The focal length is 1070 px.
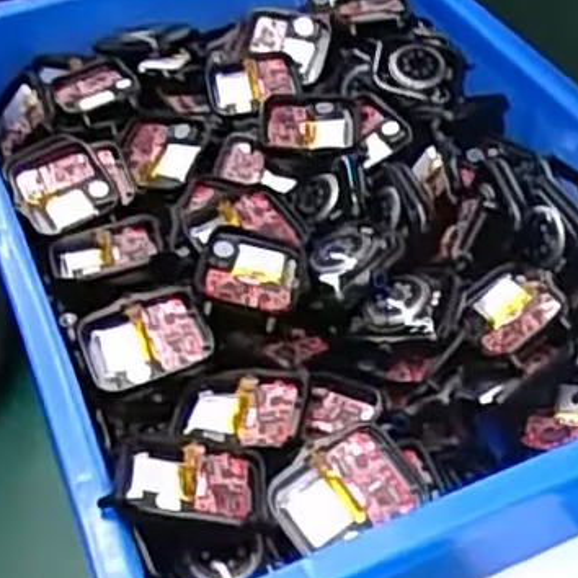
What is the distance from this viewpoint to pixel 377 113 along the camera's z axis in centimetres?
47.9

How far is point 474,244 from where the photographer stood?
1.324 feet

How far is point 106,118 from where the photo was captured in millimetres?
492

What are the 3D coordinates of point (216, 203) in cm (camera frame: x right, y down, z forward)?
(-2.9, -3.4, 42.8)

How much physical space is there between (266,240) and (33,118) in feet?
0.481

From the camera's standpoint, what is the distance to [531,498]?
1.012 feet

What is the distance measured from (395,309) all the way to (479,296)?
3.5 centimetres

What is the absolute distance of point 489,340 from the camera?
0.388 meters

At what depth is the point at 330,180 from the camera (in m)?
0.439

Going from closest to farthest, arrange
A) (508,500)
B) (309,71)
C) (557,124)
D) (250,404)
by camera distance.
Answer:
(508,500) → (250,404) → (557,124) → (309,71)

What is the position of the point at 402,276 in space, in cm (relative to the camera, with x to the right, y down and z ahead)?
(4.2, -0.5, 39.5)

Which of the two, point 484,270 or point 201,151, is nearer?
point 484,270

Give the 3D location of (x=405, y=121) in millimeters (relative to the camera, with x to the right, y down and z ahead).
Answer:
(52, -75, 475)

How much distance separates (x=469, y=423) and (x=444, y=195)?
97 mm

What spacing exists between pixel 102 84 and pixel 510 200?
0.209 metres

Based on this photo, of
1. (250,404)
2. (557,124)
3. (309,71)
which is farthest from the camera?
(309,71)

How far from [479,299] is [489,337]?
0.057 ft

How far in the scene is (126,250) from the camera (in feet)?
1.399

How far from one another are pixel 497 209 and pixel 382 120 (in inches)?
3.54

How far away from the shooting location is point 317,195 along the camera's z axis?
44.4cm

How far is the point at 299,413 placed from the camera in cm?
35.9

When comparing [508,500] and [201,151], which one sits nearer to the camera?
[508,500]
